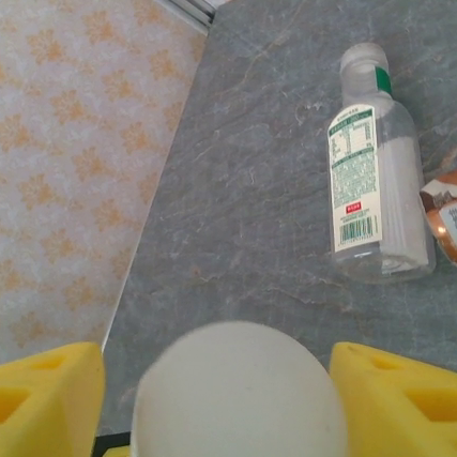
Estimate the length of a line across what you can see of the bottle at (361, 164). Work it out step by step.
Physical size ≈ 6.3 cm
Edge pixels: (330, 169), (418, 156)
Size in pixels = √((418 − 330)² + (169 − 156)²) = 89 px
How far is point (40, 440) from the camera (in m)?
0.063
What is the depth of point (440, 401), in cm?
7.1
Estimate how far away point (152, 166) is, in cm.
75.6
